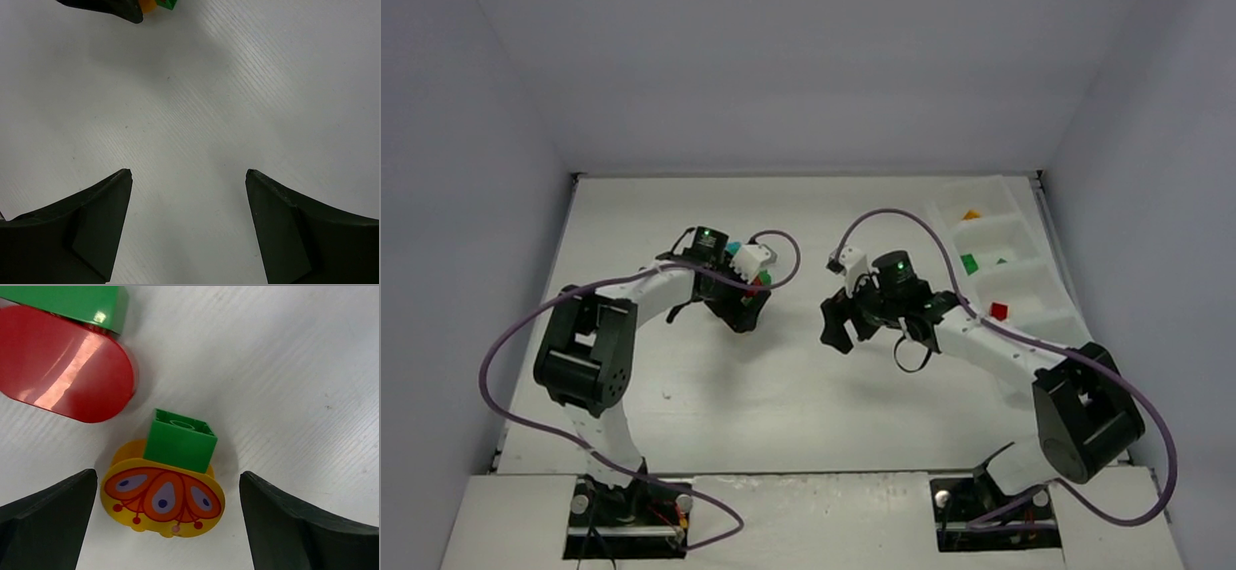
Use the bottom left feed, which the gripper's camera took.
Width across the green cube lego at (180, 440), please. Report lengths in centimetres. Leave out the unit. 3.1
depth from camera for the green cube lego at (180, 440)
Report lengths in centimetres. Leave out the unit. 11.8
